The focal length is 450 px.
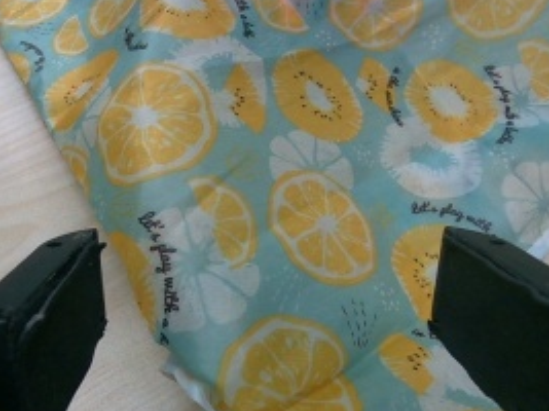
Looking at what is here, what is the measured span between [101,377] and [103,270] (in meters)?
0.04

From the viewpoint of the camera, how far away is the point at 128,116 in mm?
177

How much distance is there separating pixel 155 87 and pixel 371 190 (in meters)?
0.11

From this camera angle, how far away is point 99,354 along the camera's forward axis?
16.4 centimetres

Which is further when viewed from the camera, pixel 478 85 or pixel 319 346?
pixel 478 85

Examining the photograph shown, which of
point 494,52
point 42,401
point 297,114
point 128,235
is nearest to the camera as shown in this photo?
point 42,401

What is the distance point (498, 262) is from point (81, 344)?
0.258ft

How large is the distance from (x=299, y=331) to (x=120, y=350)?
6.9cm

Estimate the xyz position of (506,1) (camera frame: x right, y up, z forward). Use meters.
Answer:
(0.122, 0.108, 0.250)

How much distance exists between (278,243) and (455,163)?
0.10 meters

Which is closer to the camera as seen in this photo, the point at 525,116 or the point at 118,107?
the point at 118,107

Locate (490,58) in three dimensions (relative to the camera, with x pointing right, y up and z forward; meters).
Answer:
(0.114, 0.078, 0.249)

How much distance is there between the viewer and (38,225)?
0.19 meters

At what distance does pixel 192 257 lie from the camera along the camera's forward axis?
164mm

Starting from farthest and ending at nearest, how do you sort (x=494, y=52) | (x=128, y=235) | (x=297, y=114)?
(x=494, y=52), (x=297, y=114), (x=128, y=235)

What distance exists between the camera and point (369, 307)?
182 mm

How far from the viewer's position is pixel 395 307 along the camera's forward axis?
186mm

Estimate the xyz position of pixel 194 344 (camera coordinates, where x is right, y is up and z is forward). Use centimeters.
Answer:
(-2.9, -4.9, 15.5)

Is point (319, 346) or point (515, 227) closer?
point (319, 346)

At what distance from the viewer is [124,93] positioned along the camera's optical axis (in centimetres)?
18.2

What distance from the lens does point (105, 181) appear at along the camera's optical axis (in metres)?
0.18

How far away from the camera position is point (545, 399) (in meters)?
0.07

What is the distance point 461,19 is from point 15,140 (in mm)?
242
